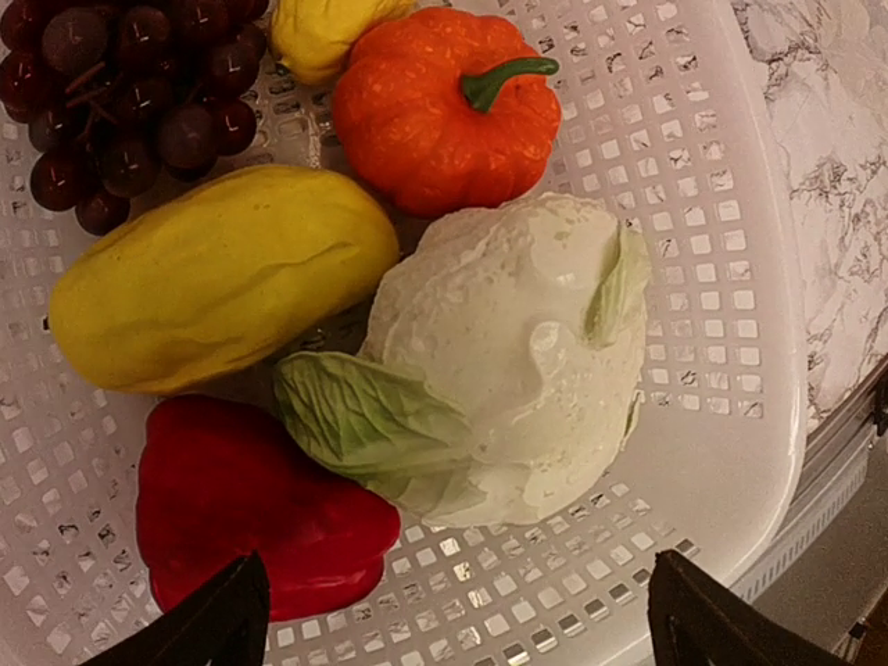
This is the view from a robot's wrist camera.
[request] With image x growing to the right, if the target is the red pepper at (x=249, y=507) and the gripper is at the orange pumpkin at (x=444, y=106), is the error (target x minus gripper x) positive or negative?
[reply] Negative.
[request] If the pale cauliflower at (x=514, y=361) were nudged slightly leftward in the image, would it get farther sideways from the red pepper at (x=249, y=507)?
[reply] No.
